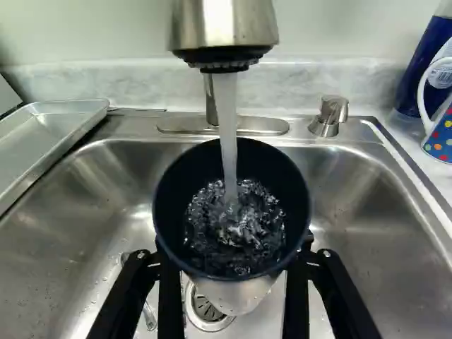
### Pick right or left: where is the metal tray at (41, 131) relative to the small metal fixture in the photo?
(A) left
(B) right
A

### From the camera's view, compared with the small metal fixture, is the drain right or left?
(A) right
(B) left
B

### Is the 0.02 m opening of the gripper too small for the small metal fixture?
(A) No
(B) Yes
B

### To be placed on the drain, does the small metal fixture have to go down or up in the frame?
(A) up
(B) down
B

